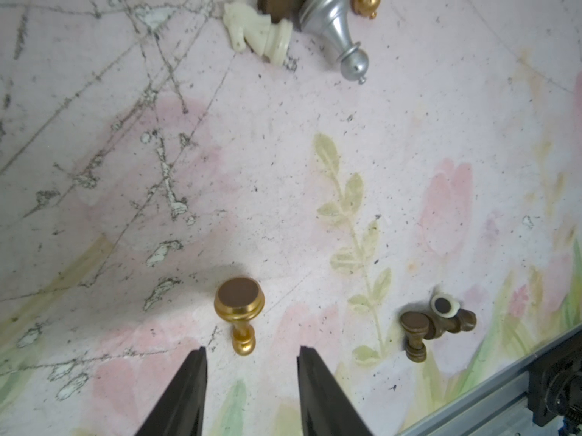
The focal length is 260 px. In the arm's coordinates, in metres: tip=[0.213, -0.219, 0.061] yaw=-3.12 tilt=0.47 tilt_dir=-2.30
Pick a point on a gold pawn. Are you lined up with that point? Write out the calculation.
Gold pawn: at (240, 310)
Where the gripper would land: (234, 327)
Offset right in the image ≈ 0.002 m
Offset up in the image ≈ 0.008 m
Image right, in the arm's axes = (cos(yaw), sin(yaw)) = (cos(-3.12), sin(-3.12)) = (-1.000, -0.022)
Image up, in the arm's axes = (-sin(yaw), cos(yaw)) = (0.022, -1.000)
Move = offset right × image right + offset up × image up = 0.002 × (-1.000, -0.022) + 0.008 × (0.022, -1.000) = (-0.002, -0.008) m
Goal = tip + move = (0.213, -0.219) + (-0.002, -0.008) = (0.211, -0.227) m
Length of the move = √((-0.002)² + (-0.008)²) = 0.008 m
Lined up (within 0.02 m)? 0.008 < 0.02, so yes
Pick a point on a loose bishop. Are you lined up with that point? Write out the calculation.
Loose bishop: at (338, 35)
Where the gripper would land: (234, 327)
Offset right in the image ≈ 0.051 m
Offset up in the image ≈ 0.127 m
Image right, in the arm's axes = (cos(yaw), sin(yaw)) = (cos(-3.12), sin(-3.12)) = (-1.000, -0.022)
Image up, in the arm's axes = (-sin(yaw), cos(yaw)) = (0.022, -1.000)
Move = offset right × image right + offset up × image up = 0.051 × (-1.000, -0.022) + 0.127 × (0.022, -1.000) = (-0.048, -0.128) m
Goal = tip + move = (0.213, -0.219) + (-0.048, -0.128) = (0.165, -0.347) m
Length of the move = √((-0.048)² + (-0.128)²) = 0.137 m
Lined up (within 0.02 m)? 0.137 ≥ 0.02, so no
